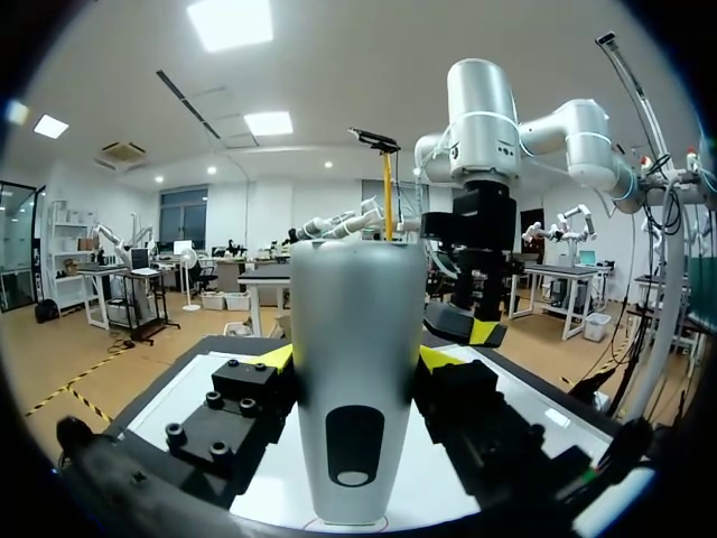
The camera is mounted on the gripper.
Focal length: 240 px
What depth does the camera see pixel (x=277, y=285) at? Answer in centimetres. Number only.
143.7
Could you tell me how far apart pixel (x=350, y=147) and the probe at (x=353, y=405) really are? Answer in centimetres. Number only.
389.9
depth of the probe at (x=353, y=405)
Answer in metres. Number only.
0.075
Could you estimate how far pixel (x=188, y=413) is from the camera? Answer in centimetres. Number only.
20.6
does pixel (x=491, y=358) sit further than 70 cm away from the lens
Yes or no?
no
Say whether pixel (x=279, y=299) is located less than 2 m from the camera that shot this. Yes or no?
no
